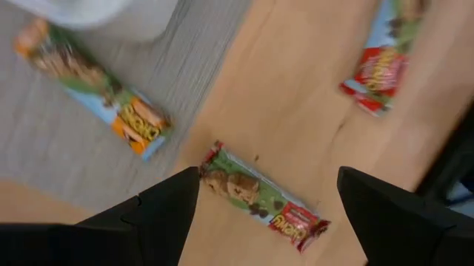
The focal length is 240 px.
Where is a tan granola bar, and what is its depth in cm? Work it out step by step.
Location: (261, 201)
Edge pixels: (205, 159), (316, 238)
Span in the image = √((316 - 205)² + (238 - 159)²) = 136 px
Real span ≈ 11.2 cm
Distance from the camera = focal length × real span / span in the image = 240 × 11.2 / 136 = 19.8 cm
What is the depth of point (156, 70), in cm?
18.0
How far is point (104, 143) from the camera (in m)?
0.19
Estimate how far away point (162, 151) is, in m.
0.19
